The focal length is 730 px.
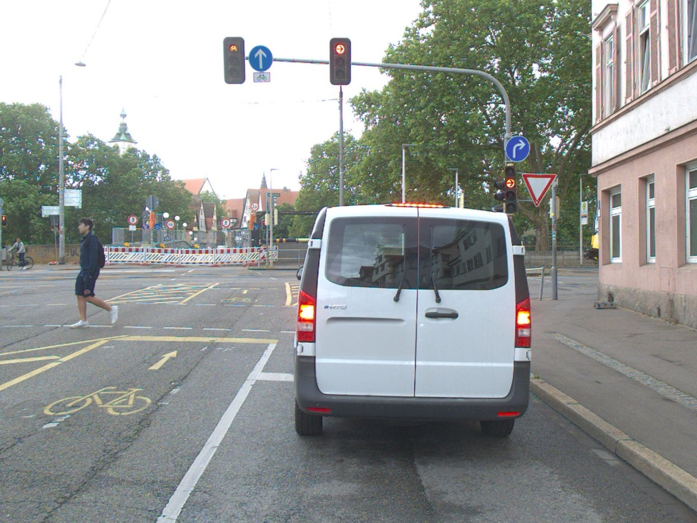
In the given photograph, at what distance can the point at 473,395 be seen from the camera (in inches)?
215

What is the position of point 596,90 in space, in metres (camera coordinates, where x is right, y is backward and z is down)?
(6.60, -19.25, -4.32)

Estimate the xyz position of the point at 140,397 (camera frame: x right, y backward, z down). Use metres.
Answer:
(-2.14, -7.66, 1.33)

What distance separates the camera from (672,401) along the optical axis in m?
7.37

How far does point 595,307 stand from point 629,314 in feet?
5.81

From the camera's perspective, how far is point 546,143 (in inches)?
1718

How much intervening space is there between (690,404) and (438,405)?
3450 mm

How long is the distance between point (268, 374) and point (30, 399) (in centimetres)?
263

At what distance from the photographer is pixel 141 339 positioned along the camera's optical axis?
1194 cm

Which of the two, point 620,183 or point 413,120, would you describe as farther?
point 413,120

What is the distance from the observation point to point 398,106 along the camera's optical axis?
4289 centimetres

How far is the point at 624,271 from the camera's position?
673 inches

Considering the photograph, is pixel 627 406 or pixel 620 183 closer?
pixel 627 406

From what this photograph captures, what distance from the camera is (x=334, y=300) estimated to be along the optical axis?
214 inches

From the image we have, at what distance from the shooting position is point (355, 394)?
17.8 feet

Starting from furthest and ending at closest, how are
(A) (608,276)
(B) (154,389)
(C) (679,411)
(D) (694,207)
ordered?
(A) (608,276) > (D) (694,207) > (B) (154,389) > (C) (679,411)

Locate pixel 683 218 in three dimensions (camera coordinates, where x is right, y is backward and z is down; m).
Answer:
(6.42, -13.83, -0.78)

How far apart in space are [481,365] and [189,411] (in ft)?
10.1

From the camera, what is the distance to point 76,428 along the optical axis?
653 cm

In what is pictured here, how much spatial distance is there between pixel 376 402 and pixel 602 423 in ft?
7.54

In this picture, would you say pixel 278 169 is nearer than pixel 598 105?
No

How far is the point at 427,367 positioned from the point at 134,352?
6.34 meters

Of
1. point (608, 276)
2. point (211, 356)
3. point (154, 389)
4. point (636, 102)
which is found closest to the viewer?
point (154, 389)
